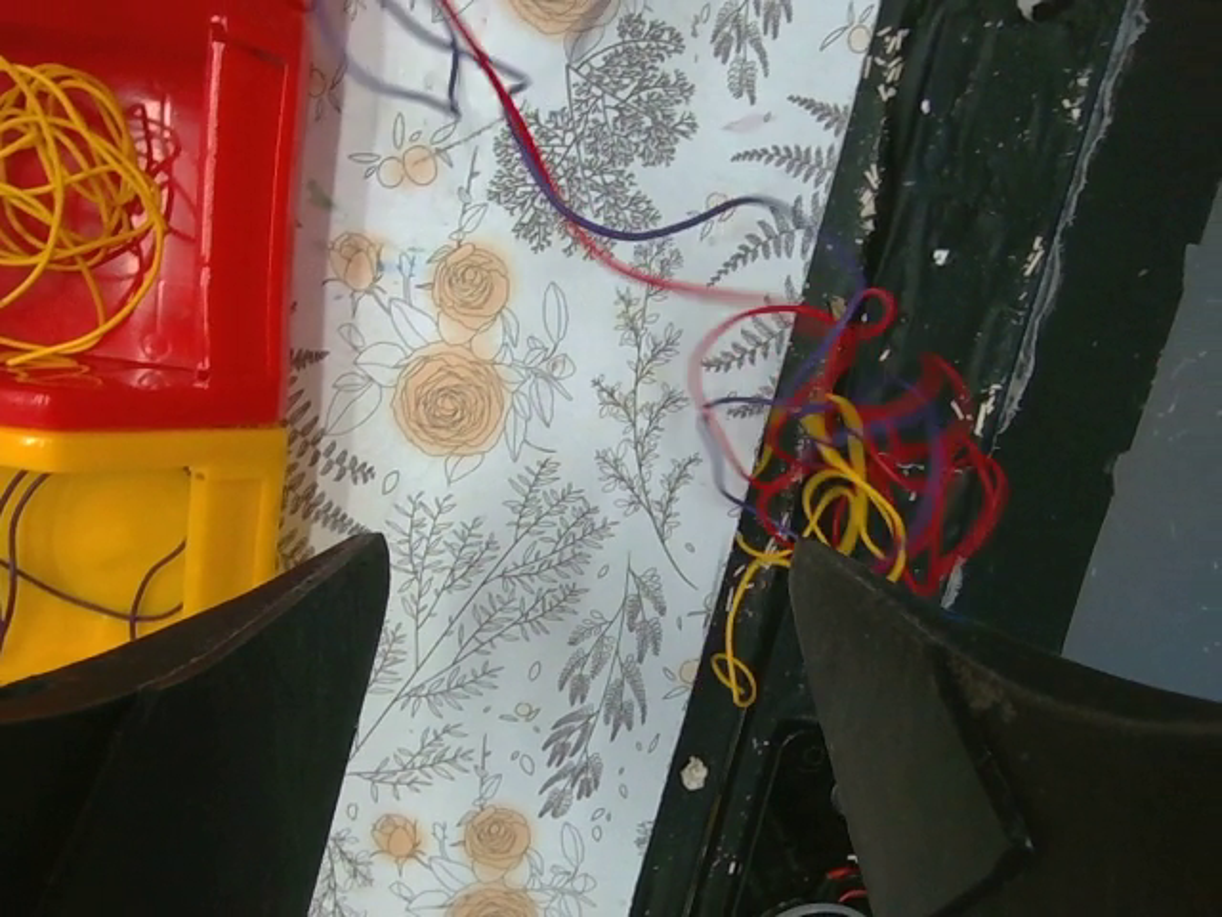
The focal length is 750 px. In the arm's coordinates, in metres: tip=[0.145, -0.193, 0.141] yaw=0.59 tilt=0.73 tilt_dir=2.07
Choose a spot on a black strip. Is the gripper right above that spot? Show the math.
Black strip: pixel (1030, 285)
Spot straight below the gripper: (563, 463)
Error right in the image ≈ 0.175 m
Error up in the image ≈ 0.067 m
Image right, in the arm's axes = (cos(yaw), sin(yaw)) = (cos(0.59), sin(0.59)) = (0.831, 0.556)
Image up, in the arm's axes = (-sin(yaw), cos(yaw)) = (-0.556, 0.831)
Move = error right · image right + error up · image up = 0.175 · (0.831, 0.556) + 0.067 · (-0.556, 0.831) = (0.108, 0.153) m
New position = tip + move = (0.145, -0.193) + (0.108, 0.153) = (0.253, -0.040) m
Length of the move = √(0.108² + 0.153²) = 0.187 m
Lined up (within 0.02 m)? 0.187 ≥ 0.02, so no
